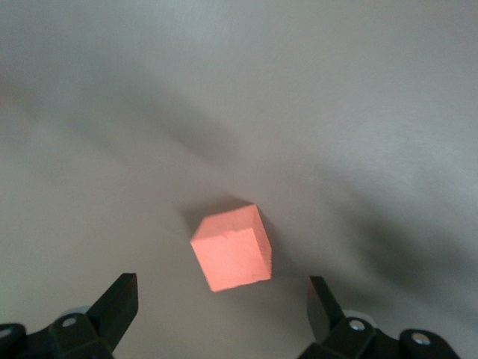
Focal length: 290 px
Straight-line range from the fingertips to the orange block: 10.1 centimeters.
